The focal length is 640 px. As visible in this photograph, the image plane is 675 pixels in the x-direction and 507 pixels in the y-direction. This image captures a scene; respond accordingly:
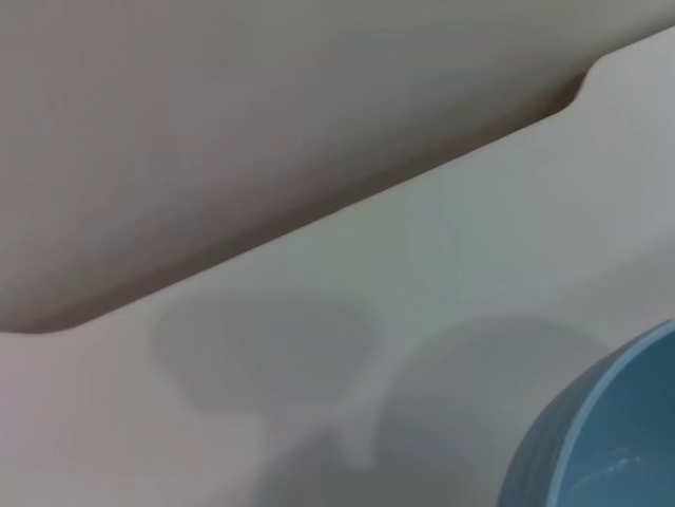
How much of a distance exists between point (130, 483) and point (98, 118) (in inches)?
5.96

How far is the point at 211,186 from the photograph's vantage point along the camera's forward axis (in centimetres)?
32.1

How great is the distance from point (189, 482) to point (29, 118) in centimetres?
15.9

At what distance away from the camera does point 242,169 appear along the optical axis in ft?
1.059

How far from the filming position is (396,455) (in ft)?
0.938

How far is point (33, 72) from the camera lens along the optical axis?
22.1cm

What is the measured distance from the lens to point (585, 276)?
0.337m

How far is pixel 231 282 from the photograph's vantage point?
0.324 metres

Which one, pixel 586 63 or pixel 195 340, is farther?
pixel 586 63

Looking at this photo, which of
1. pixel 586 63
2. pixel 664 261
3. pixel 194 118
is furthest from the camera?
pixel 586 63

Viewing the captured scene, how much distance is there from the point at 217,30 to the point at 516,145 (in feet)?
0.663

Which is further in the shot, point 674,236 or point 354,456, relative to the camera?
point 674,236

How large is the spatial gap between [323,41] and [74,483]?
21.6 centimetres

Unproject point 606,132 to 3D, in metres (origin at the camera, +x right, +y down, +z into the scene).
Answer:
(0.165, -0.074, 0.387)

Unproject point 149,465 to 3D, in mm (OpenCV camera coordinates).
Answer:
(-78, 90, 279)

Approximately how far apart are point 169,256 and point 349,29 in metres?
0.153

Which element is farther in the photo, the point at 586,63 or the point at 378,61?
the point at 586,63

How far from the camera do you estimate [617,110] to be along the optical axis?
39.5 centimetres

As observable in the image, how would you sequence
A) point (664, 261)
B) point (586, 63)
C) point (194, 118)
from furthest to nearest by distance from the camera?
point (586, 63)
point (664, 261)
point (194, 118)

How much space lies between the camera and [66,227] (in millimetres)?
292

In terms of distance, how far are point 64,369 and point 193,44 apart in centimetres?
15.8

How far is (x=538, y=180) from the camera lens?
1.203 feet

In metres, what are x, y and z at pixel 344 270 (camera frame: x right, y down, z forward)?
(0.007, 0.008, 0.331)
